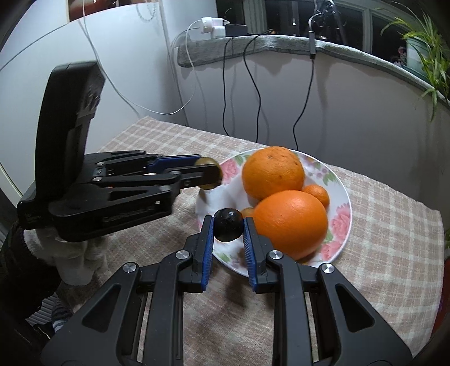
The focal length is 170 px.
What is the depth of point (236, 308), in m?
0.131
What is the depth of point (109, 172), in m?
0.133
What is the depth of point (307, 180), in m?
0.213
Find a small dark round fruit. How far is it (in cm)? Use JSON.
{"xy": [228, 228], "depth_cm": 11.2}
